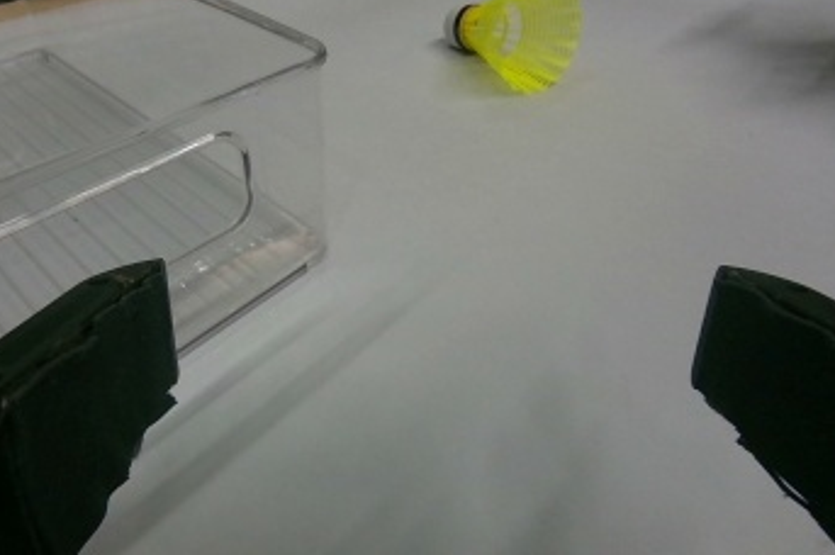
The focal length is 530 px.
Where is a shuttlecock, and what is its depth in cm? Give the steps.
Position in the image: (522, 30)
Opposite edges: (481, 59), (581, 9)
Span in pixels = sqrt((581 - 481)^2 + (59 - 9)^2) = 112 px
Actual span ≈ 6.1 cm
Depth = focal length * actual span / span in pixels = 530 * 6.1 / 112 = 28.9 cm
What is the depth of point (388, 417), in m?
0.156
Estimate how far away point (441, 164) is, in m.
0.247
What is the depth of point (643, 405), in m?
0.164
